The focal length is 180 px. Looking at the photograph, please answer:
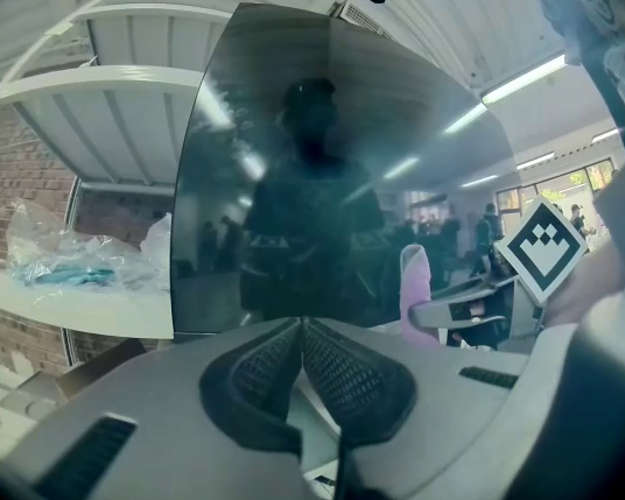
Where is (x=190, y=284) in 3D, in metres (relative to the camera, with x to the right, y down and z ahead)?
(-0.135, 0.042, 0.171)

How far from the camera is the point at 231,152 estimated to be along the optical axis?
0.608ft

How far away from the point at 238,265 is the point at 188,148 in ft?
0.516

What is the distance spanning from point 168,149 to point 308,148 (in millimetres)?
564

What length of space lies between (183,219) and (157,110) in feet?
1.310

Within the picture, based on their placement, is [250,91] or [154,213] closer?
[250,91]

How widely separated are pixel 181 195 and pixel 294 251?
0.147 meters

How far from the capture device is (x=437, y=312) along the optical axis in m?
0.160

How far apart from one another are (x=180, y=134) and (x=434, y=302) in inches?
26.76

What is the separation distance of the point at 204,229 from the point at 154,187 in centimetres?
83.5

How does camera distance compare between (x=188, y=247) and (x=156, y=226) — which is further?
(x=156, y=226)

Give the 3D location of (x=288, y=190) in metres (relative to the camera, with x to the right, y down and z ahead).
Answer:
(-0.027, -0.068, 0.191)

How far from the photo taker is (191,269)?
0.171 m

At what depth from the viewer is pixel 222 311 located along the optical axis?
0.183 meters

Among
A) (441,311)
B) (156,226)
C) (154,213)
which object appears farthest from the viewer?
(154,213)

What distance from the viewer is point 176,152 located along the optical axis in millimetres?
442

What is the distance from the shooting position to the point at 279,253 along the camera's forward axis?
7.43 inches

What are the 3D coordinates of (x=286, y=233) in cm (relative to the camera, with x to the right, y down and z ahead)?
(-2.9, -1.8, 19.1)

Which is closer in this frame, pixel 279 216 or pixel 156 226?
pixel 279 216

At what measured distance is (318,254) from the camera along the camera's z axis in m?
0.202

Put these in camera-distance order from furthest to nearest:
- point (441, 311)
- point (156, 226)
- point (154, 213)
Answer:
point (154, 213)
point (156, 226)
point (441, 311)

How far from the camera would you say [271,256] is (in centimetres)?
18.6

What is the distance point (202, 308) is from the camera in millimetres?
176
